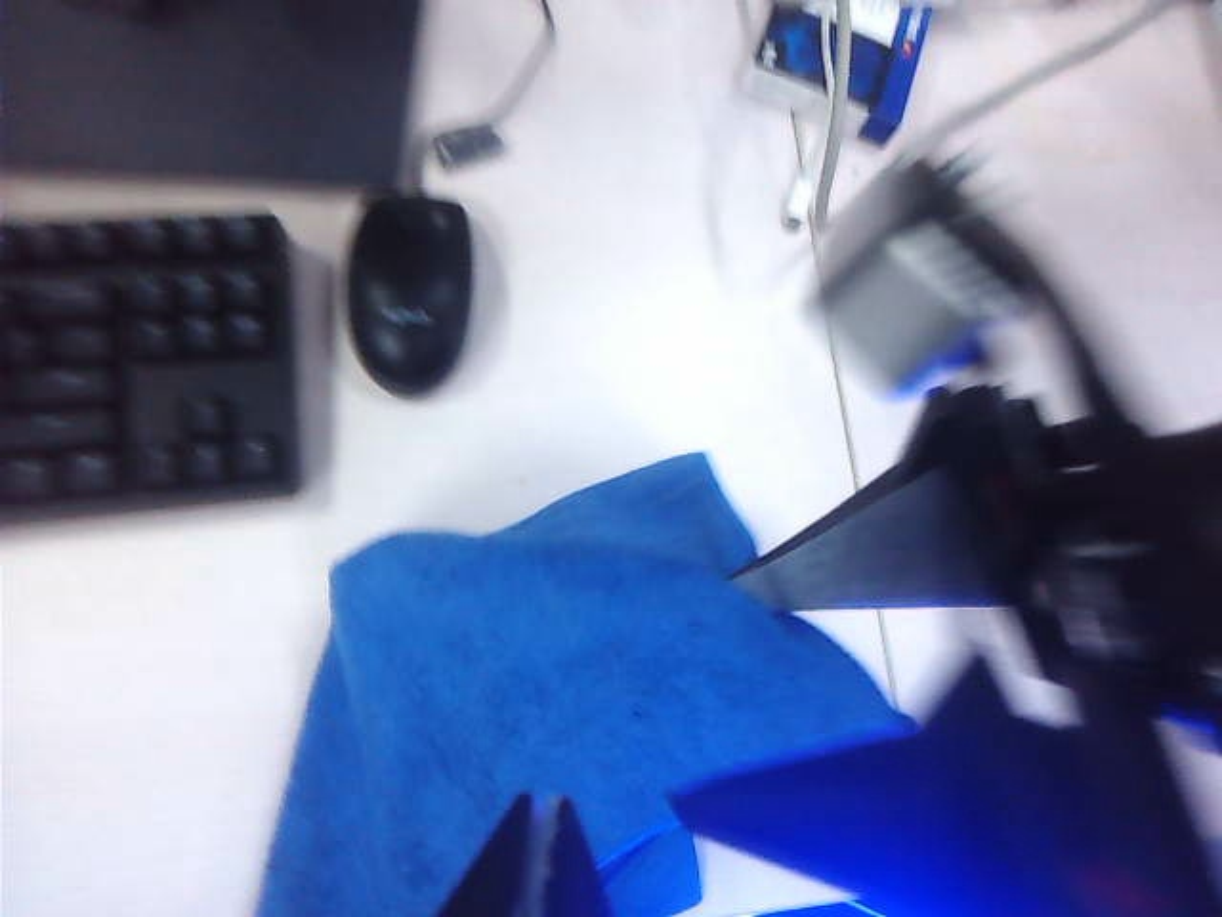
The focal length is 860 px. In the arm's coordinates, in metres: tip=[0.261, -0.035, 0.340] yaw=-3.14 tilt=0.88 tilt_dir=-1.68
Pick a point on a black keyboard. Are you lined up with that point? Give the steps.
Black keyboard: at (144, 354)
Where the gripper would land, going straight down: (503, 792)
Offset right in the picture ≈ -0.173 m
Offset up in the picture ≈ 0.179 m
Picture right, in the arm's axes = (cos(yaw), sin(yaw)) = (cos(-3.14), sin(-3.14)) = (-1.000, -0.002)
Picture up, in the arm's axes = (-sin(yaw), cos(yaw)) = (0.002, -1.000)
Move = offset right * picture right + offset up * picture up = -0.173 * (-1.000, -0.002) + 0.179 * (0.002, -1.000) = (0.173, -0.179) m
Goal = tip + move = (0.261, -0.035) + (0.173, -0.179) = (0.434, -0.214) m
Length of the move = sqrt(0.173^2 + (-0.179)^2) = 0.249 m
Lined up (within 0.02 m)? 0.249 >= 0.02, so no
